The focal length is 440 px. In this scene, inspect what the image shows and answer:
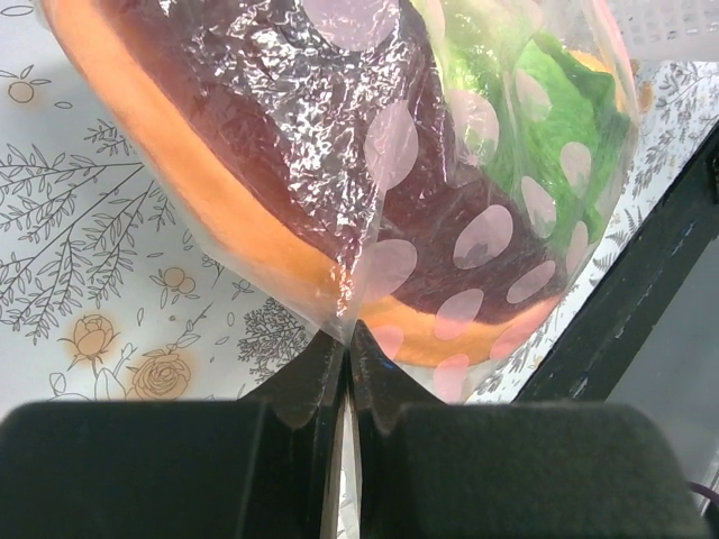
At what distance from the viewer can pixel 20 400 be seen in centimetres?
19.0

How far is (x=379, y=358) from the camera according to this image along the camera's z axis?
10.3 cm

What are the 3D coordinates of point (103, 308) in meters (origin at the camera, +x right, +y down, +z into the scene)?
(-0.115, 0.016, 0.203)

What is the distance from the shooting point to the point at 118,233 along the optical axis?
20.2cm

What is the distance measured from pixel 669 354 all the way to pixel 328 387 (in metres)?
0.631

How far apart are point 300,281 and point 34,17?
0.162 meters

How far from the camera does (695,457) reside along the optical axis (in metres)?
0.659

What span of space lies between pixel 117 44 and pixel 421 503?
121 millimetres

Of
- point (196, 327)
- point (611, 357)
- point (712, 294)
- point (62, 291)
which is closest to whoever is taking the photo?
point (62, 291)

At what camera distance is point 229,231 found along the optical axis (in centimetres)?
12.1

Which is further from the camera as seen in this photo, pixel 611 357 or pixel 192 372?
pixel 611 357

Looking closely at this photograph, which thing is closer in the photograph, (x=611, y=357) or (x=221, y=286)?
(x=221, y=286)

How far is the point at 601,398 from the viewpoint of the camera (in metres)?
0.474

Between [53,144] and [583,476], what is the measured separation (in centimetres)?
22.1

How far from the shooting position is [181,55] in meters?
0.105

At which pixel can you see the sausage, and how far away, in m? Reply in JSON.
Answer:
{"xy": [270, 146], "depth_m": 0.113}

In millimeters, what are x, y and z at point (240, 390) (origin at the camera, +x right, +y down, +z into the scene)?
(-61, 65, 245)

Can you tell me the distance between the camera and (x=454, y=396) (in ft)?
0.642
